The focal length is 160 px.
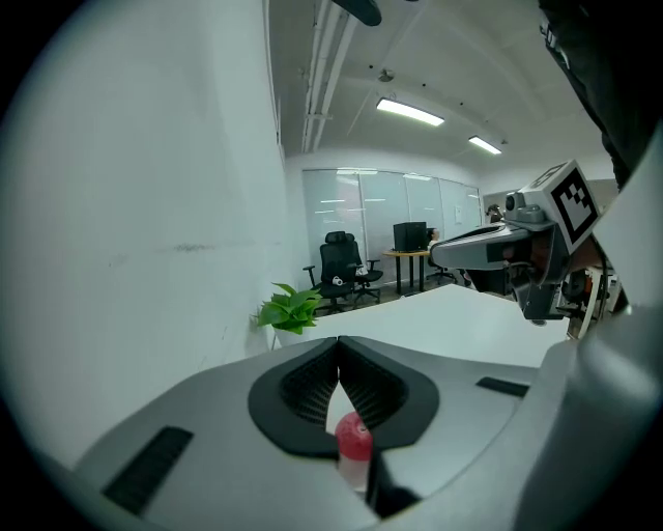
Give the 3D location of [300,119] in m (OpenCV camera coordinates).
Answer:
(-0.598, -2.684, 2.291)

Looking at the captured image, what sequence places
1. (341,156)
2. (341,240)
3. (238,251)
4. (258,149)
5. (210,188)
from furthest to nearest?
(341,156) → (341,240) → (258,149) → (238,251) → (210,188)

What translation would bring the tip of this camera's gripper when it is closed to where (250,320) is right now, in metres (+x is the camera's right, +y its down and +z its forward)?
(-0.200, 0.082, 0.216)

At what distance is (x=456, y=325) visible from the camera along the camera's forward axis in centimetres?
41.6

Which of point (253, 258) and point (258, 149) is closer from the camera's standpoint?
point (253, 258)

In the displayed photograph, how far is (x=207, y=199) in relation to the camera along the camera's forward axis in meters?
0.20

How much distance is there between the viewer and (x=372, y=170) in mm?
2889

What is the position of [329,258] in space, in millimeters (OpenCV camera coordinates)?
(-44, -61, 2365)

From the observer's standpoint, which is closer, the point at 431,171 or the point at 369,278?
the point at 369,278

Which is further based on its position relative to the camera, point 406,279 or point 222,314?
point 406,279

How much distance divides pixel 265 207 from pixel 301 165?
2.44m

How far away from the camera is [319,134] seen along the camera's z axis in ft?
6.65

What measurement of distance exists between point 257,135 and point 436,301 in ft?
3.50

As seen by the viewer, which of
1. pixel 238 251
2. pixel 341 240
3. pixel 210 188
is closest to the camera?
pixel 210 188

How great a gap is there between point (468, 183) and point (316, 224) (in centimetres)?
482.0

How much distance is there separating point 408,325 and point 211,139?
0.70 metres

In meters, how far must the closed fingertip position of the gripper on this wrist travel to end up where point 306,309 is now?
0.29

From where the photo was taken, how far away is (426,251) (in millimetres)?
2356

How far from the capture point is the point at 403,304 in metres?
0.64

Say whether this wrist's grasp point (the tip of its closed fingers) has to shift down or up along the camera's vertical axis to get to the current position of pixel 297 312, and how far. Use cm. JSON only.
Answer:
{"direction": "down", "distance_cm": 7.3}

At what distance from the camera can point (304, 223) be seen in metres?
2.73

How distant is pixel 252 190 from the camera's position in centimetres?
46.3

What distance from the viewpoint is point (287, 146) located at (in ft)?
7.92

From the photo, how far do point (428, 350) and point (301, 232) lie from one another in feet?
8.67

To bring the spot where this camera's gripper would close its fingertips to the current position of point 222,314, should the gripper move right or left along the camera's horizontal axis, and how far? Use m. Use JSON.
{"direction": "left", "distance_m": 0.187}

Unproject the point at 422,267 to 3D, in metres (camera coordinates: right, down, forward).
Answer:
(1.582, 0.077, 2.546)

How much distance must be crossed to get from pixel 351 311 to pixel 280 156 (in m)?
1.82
